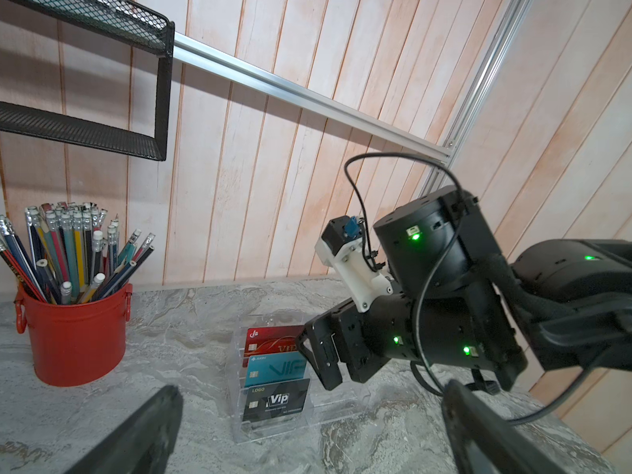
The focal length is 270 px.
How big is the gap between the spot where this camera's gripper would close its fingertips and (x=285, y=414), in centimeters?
30.8

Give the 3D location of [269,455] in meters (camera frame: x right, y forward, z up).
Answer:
(-0.055, 0.305, -0.240)

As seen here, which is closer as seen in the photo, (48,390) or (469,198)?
(469,198)

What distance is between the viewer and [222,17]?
1.333 ft

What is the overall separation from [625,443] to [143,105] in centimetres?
100.9

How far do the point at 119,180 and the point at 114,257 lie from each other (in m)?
0.201

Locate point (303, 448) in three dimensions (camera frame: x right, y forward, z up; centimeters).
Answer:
(-1.6, 32.4, -24.6)

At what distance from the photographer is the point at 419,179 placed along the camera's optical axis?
795mm

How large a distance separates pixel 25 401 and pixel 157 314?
169 mm

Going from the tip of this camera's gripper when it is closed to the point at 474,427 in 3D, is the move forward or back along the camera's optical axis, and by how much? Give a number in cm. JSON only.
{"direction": "back", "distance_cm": 1.9}

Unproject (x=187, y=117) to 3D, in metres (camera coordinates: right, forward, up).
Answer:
(-0.209, 0.434, 0.182)

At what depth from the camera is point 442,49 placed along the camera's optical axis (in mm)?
632

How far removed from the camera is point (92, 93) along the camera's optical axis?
360 millimetres

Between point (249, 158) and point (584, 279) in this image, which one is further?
point (249, 158)

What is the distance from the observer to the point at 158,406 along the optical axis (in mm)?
80

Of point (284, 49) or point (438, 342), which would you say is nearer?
point (438, 342)

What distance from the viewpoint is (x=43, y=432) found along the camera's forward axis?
258 mm

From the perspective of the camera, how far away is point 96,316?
0.283 meters

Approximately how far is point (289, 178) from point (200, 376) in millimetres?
381

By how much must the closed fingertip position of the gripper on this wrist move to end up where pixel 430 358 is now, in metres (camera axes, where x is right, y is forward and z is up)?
(0.085, 0.099, -0.031)

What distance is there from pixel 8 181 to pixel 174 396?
46.6 cm

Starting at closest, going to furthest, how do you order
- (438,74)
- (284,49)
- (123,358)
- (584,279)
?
(584,279) < (123,358) < (284,49) < (438,74)

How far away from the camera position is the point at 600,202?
0.550 m

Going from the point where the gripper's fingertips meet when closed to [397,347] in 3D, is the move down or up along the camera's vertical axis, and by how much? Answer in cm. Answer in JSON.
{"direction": "down", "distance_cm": 3.0}

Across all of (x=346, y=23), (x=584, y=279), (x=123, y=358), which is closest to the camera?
(x=584, y=279)

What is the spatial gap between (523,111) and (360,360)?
736 mm

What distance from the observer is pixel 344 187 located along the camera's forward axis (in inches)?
26.17
